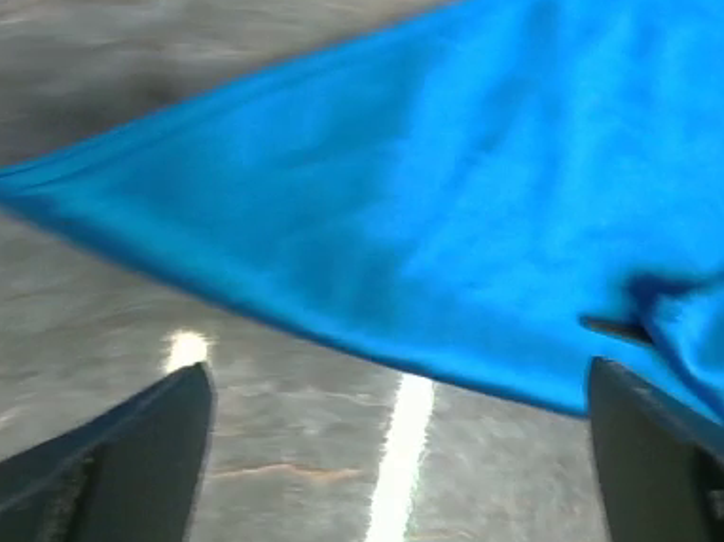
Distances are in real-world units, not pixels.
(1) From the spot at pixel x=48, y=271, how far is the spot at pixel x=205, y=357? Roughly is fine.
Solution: approx 55 millimeters
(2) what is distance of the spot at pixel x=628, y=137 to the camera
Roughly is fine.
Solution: About 341 millimeters from the camera.
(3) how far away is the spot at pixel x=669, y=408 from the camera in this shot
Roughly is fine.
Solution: Depth: 112 millimeters.
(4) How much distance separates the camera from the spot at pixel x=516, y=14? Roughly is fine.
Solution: Approximately 303 millimeters.
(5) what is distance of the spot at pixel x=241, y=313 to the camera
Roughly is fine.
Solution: Roughly 251 millimeters from the viewpoint.
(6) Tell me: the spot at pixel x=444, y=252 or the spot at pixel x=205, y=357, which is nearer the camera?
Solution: The spot at pixel x=205, y=357 is nearer the lens.
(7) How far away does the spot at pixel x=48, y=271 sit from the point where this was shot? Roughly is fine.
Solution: It's roughly 222 millimeters from the lens.
